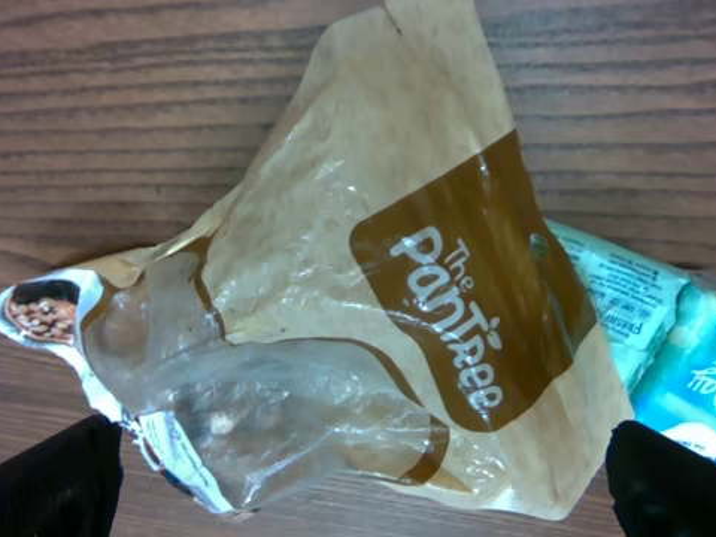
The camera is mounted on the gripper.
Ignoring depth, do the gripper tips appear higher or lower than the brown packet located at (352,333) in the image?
lower

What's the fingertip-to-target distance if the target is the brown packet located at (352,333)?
0.044 m

